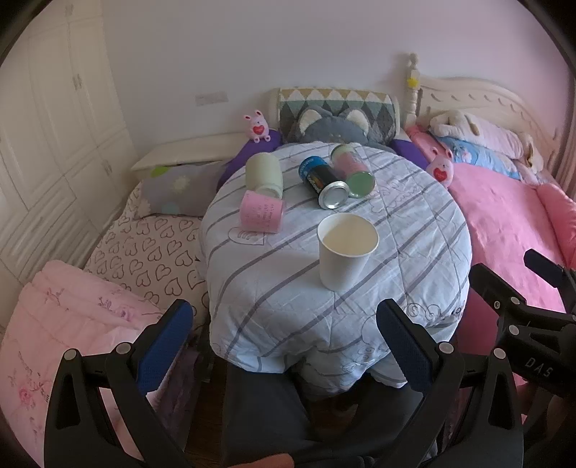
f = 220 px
With a dark bar growing down from the image's top, would the white paper cup located at (x=345, y=257) stay uncovered longer than the pale green cup located at (x=263, y=175)?
a: no
b: yes
-> b
If you removed whichever of the pink-green can located at (x=354, y=171) or the pale green cup located at (x=263, y=175) is further left in the image, which would remain?
a: the pink-green can
b: the pale green cup
-> a
Would a camera move just long enough to touch the pale green cup located at (x=263, y=175) be too short to touch the white paper cup located at (x=345, y=257)?
a: no
b: yes
-> a
Switching this landscape shot to portrait by rotating it 90 degrees to the right, is the pink-green can located at (x=354, y=171) above or below the pink cup located at (x=261, y=214)?
a: below
b: above
-> a
